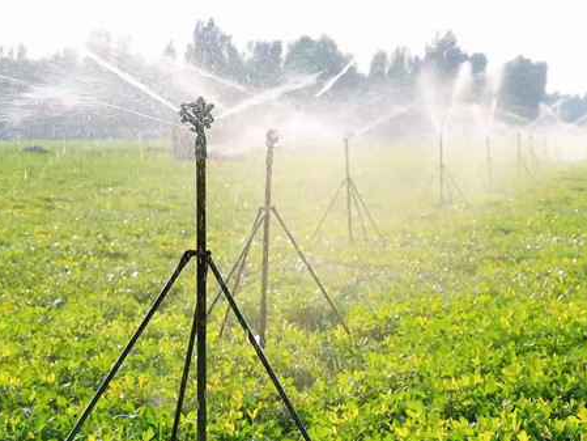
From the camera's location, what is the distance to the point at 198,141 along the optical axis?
471 cm

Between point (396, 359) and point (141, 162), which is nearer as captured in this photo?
point (396, 359)

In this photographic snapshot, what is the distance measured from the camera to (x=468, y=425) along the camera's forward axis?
598 cm

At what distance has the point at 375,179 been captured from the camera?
3530 cm

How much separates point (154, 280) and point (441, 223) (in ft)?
32.4

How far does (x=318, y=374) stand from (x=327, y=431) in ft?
5.37

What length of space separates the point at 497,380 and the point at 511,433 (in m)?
1.38

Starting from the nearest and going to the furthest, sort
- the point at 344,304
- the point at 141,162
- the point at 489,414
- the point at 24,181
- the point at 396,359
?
the point at 489,414, the point at 396,359, the point at 344,304, the point at 24,181, the point at 141,162

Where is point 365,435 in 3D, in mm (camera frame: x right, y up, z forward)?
(637, -1898, 6186)

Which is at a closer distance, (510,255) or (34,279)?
(34,279)

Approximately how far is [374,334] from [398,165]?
36983 mm

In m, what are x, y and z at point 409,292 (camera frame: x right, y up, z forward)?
(1.85, -1.14, 11.08)

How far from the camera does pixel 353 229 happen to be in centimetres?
1862

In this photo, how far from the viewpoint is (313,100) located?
2038 cm

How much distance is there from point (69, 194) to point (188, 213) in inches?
252

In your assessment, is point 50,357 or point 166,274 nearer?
point 50,357

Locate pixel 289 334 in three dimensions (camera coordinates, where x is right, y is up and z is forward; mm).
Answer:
(-49, -1470, 9072)

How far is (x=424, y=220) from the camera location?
2036cm

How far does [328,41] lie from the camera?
1175 inches

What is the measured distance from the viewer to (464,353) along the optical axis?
25.6 ft

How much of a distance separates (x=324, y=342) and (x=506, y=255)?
6644 mm

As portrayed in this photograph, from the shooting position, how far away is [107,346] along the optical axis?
27.8 ft

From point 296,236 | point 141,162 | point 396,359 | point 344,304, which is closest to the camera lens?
point 396,359
